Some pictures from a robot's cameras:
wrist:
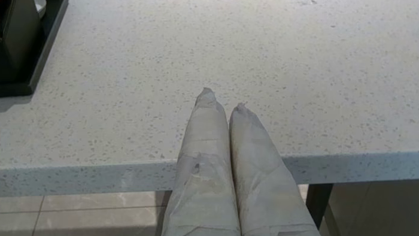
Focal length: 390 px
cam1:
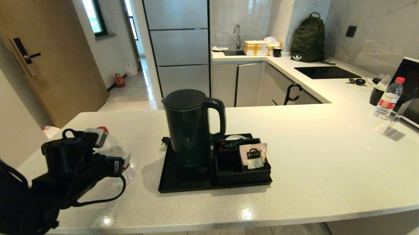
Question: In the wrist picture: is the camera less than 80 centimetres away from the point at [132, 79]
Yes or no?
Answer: Yes.

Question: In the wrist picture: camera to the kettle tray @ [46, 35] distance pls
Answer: 43.1 centimetres.

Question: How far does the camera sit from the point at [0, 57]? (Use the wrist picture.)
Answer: 35.8 centimetres.

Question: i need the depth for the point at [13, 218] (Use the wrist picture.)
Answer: 126.0 centimetres.

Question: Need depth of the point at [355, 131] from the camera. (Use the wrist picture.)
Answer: 33.7 centimetres.

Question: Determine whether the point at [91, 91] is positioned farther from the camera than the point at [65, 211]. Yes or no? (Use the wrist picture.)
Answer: No.

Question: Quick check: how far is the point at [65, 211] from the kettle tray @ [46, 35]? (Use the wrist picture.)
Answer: 99.5 centimetres.

